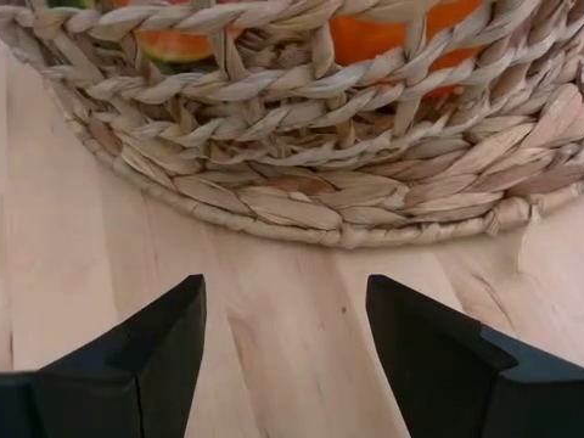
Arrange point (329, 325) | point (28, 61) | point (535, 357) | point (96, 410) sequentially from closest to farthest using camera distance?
point (96, 410) → point (535, 357) → point (28, 61) → point (329, 325)

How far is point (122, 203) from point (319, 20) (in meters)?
0.13

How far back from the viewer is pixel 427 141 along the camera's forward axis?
18.1cm

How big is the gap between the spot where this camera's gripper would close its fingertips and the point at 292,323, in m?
0.06

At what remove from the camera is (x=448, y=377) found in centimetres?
7.4

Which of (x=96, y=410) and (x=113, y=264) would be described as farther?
(x=113, y=264)

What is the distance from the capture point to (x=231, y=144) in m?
0.15

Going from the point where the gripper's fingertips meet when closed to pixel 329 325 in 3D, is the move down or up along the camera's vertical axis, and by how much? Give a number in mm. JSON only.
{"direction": "down", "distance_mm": 24}

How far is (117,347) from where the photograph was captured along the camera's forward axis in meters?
0.06

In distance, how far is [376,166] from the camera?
0.601 feet

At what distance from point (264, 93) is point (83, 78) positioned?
5.9 cm

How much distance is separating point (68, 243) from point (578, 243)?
22.1 cm

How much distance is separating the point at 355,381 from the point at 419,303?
3.02 inches

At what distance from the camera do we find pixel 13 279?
167mm

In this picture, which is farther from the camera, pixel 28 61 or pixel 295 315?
pixel 295 315

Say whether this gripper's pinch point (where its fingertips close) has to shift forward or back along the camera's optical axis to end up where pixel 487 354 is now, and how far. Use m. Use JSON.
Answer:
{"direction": "back", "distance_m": 0.043}

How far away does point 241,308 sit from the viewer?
16.3 cm

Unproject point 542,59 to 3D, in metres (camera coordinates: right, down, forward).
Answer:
(0.090, -0.058, 0.151)

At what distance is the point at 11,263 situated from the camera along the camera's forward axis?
0.17 metres

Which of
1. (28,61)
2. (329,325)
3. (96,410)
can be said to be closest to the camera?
(96,410)

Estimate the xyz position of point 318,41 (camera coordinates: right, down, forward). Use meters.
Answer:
(0.007, -0.047, 0.105)

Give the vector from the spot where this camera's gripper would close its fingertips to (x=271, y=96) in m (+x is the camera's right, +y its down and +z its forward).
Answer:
(-0.006, -0.056, 0.013)

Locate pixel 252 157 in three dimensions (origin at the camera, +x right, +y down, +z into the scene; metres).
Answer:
(-0.016, -0.024, 0.153)

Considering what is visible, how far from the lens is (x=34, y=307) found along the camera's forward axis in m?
0.16

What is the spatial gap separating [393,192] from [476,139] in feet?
0.16

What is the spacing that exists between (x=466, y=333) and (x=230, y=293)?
0.356 feet

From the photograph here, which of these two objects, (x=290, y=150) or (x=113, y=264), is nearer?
(x=290, y=150)
